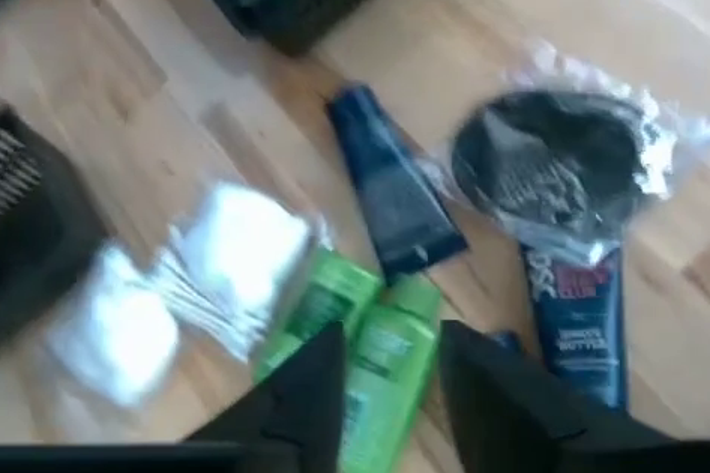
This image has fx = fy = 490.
> To find the dark blue tube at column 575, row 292 in a copy of this photo rotated 180 degrees, should you look on the left or right?
left
> Which side of the dark blue tube, right or left in the camera view, faces away from the small green bottle at column 395, row 346?
right
